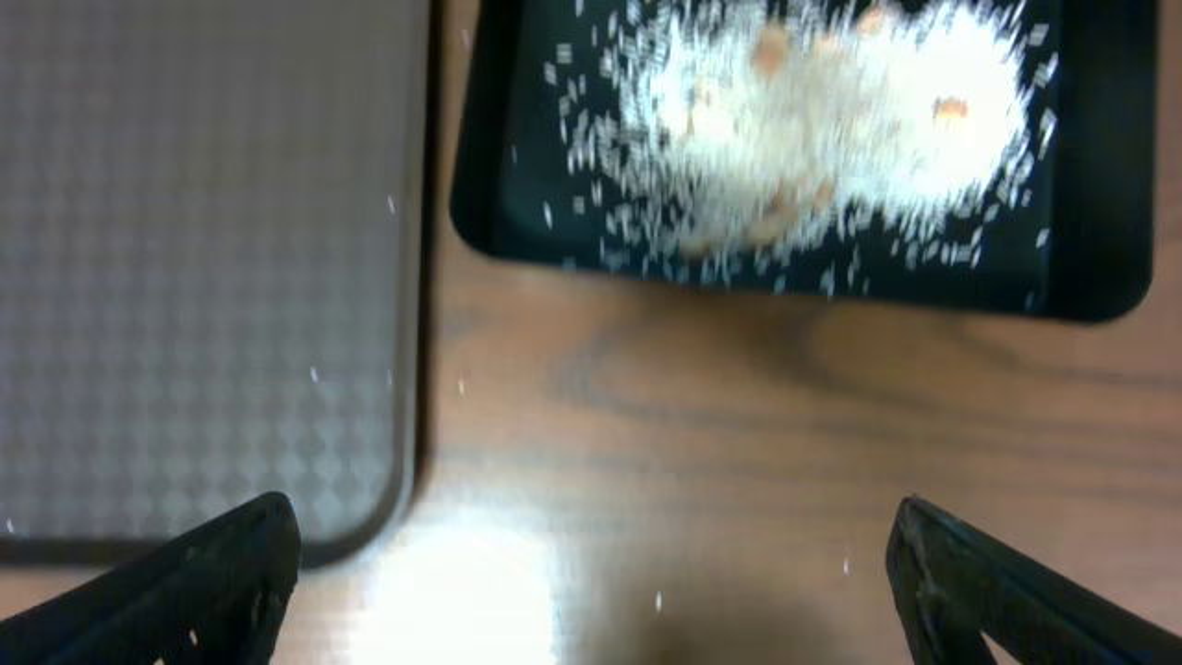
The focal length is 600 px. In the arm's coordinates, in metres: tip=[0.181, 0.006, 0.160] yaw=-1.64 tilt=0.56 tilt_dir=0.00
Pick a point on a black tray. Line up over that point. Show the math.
Black tray: at (1077, 278)
Going straight down, the gripper lands at: (602, 457)
Error right in the image ≈ 0.201 m
Error up in the image ≈ 0.077 m
Image right, in the arm's axes = (cos(yaw), sin(yaw)) = (cos(-1.64), sin(-1.64)) = (-0.069, -0.998)
Image up, in the arm's axes = (-sin(yaw), cos(yaw)) = (0.998, -0.069)
Move = error right × image right + error up × image up = 0.201 × (-0.069, -0.998) + 0.077 × (0.998, -0.069) = (0.063, -0.206) m
Target = tip + move = (0.181, 0.006) + (0.063, -0.206) = (0.244, -0.200) m
Distance to move = √(0.063² + (-0.206)²) = 0.215 m
Lined up to begin with (within 0.02 m)? 0.215 ≥ 0.02, so no
